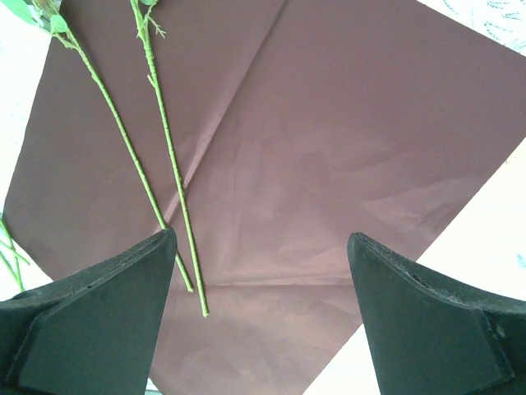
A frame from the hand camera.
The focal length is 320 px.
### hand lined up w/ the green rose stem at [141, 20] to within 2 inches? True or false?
false

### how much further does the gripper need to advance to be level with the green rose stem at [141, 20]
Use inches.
12.3 inches or so.

